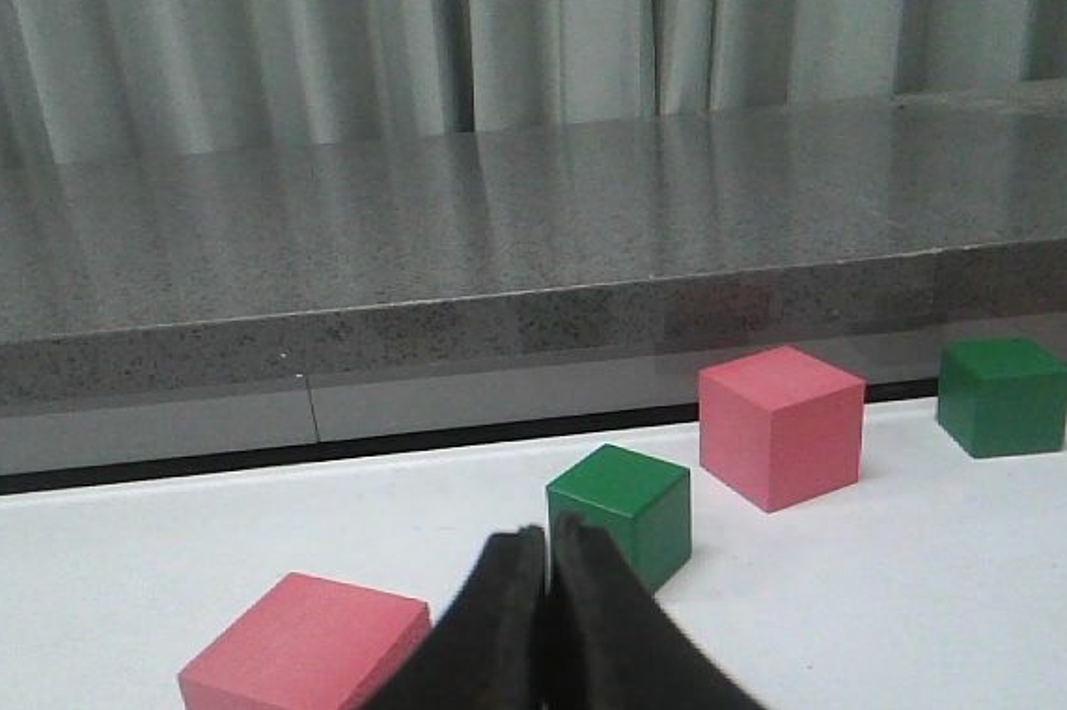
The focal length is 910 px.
**I need the width of the pink cube at (778, 410). Give it in metres.**
0.082 m.

**Any idea how far the pink cube at (778, 410) is from the green cube at (625, 492)? Give it in metres.**
0.096 m.

**At what distance from the camera does the pink cube at (778, 410) appear? Give it in metres.**
0.449 m.

